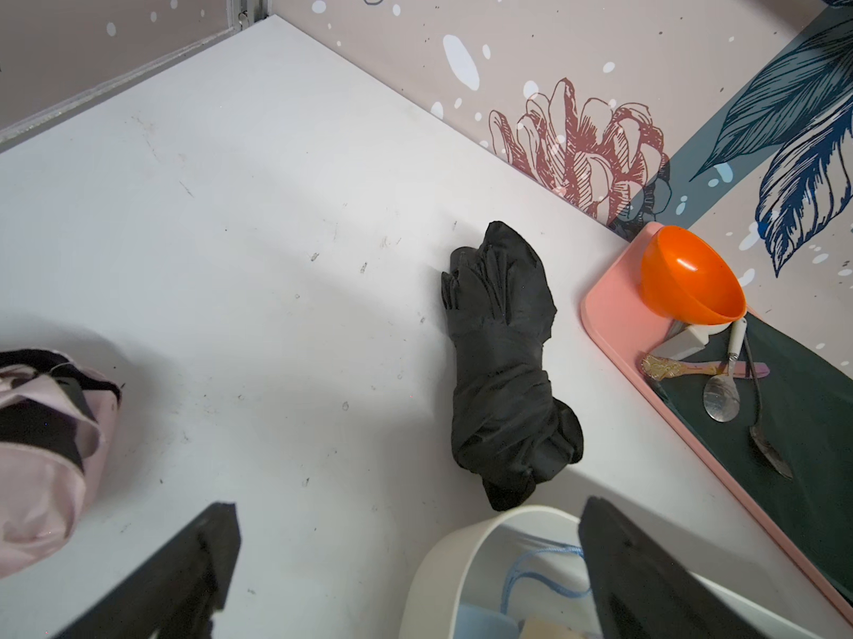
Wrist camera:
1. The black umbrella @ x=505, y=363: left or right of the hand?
Right, judging by the image.
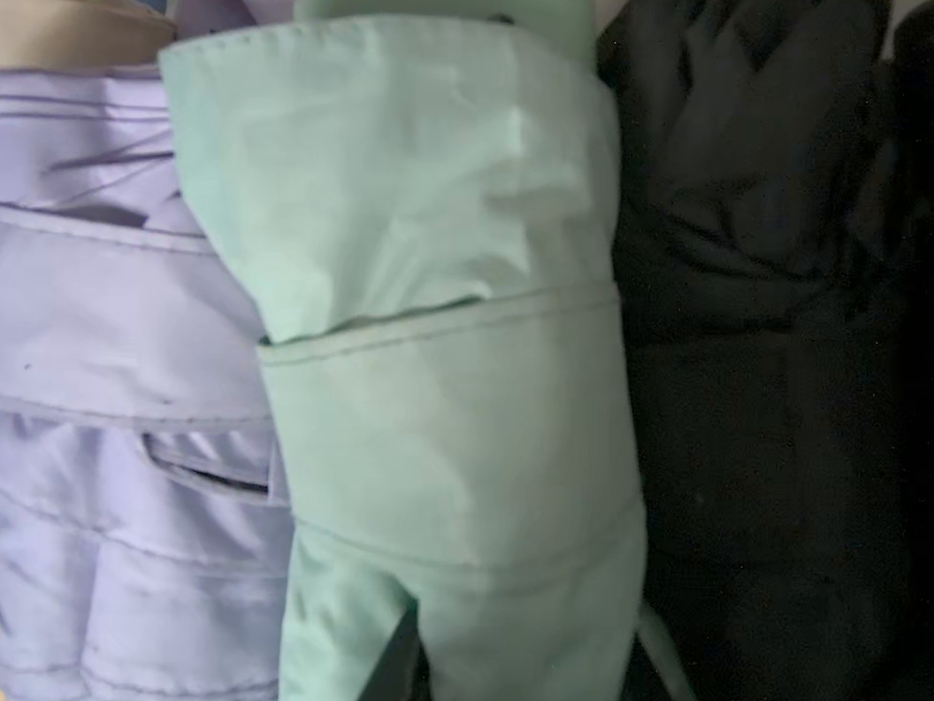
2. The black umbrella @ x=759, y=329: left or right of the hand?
Right, judging by the image.
